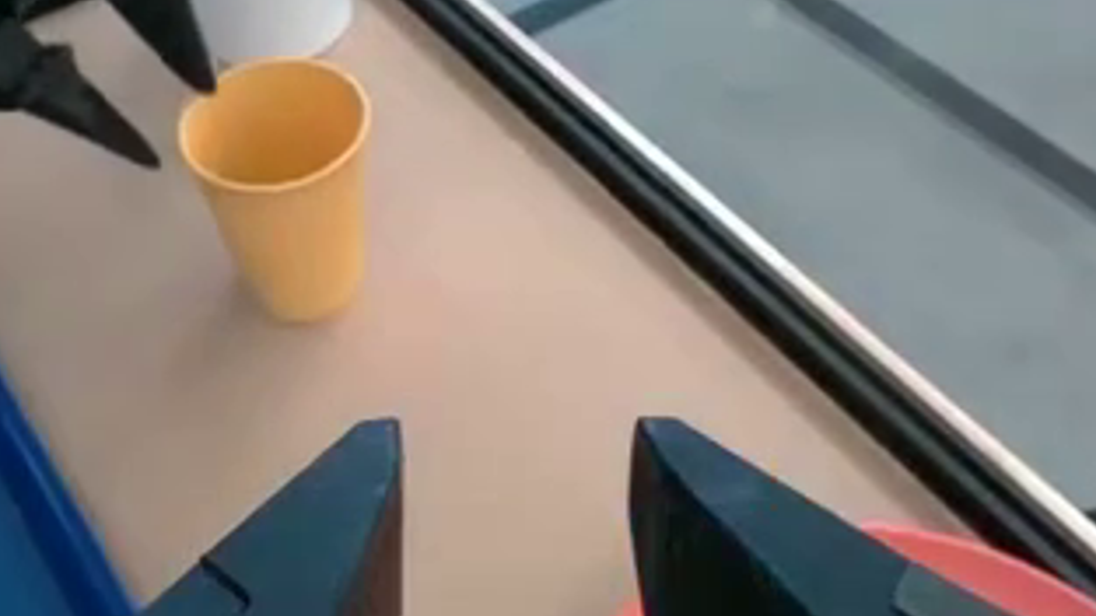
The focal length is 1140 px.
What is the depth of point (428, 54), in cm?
68.9
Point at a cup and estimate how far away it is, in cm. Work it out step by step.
Position in the image: (274, 131)
Edges: (274, 61), (274, 316)
Apparent size = 316 − 61 = 255 px
Real size ≈ 12.3 cm
Depth = focal length × real size / apparent size = 1140 × 12.3 / 255 = 55.0 cm
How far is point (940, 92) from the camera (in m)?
1.86
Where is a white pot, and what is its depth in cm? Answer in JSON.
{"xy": [274, 8], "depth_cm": 64.4}
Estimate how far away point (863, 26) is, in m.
1.99
